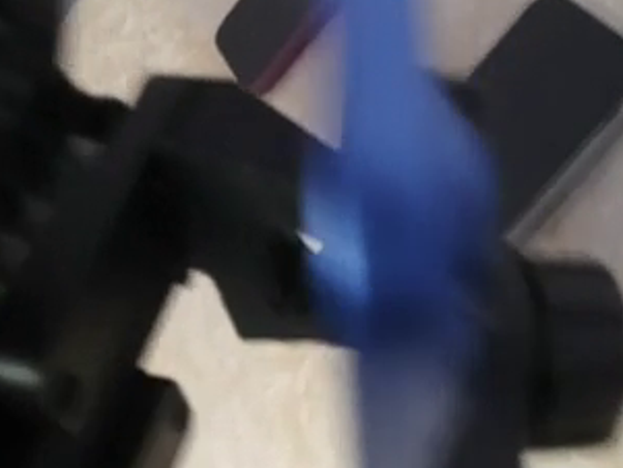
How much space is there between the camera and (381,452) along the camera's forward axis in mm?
89

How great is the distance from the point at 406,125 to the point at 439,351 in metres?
0.017

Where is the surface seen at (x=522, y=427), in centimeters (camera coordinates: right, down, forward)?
(2.6, 2.4, 13.1)

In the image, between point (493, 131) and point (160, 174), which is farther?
point (493, 131)

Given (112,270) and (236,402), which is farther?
(236,402)

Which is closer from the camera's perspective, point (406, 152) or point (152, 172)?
point (406, 152)

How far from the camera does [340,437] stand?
38.8 centimetres

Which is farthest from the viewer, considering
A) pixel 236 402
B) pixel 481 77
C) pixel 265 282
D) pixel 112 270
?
pixel 236 402

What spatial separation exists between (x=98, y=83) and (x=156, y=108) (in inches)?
19.04

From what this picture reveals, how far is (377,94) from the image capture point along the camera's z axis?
0.254 feet

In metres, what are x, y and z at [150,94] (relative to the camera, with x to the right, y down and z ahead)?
(-0.031, -0.026, 0.197)

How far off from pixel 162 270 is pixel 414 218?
0.136m

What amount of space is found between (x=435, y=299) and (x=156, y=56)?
56.4cm

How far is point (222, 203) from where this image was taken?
200 millimetres

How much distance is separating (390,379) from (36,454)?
0.397 ft

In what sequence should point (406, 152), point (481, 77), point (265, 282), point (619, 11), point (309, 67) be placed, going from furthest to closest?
1. point (309, 67)
2. point (481, 77)
3. point (619, 11)
4. point (265, 282)
5. point (406, 152)

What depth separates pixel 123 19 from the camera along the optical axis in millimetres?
672

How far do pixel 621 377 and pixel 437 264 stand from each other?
0.226 feet

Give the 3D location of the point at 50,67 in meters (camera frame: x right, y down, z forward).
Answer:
(-0.036, -0.023, 0.142)

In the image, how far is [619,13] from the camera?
1.214ft

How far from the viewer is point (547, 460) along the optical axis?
0.321 meters

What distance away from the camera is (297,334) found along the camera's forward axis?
23.5cm

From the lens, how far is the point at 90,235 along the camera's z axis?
17.9cm
